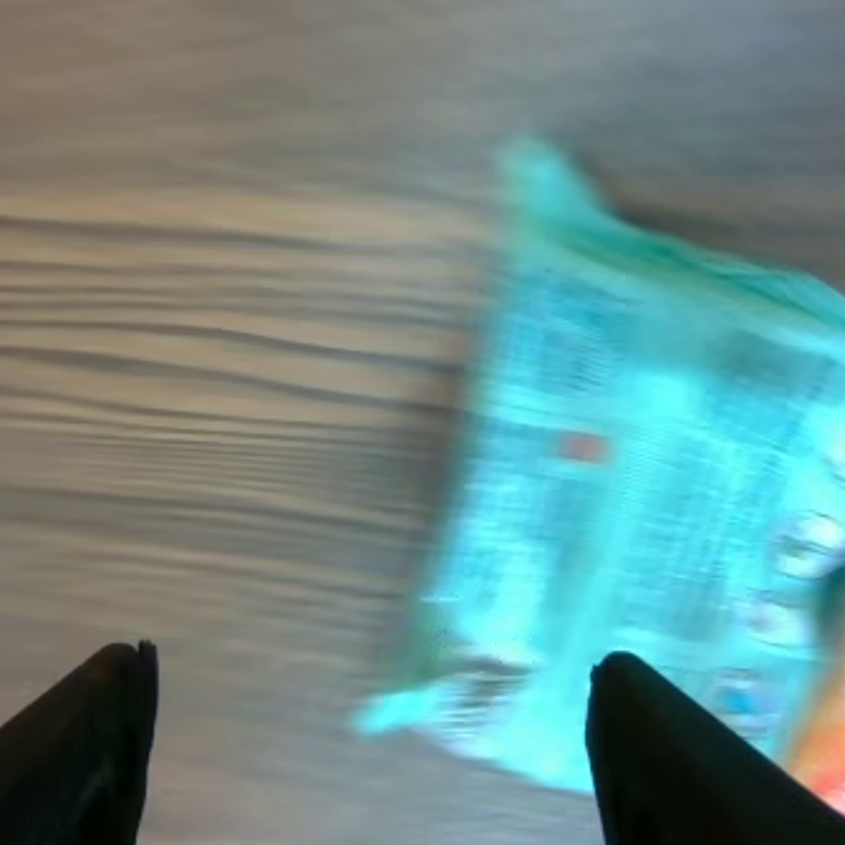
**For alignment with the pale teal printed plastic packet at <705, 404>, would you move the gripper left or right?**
That's right.

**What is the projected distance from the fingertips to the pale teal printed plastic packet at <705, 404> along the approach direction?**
5.9 centimeters.

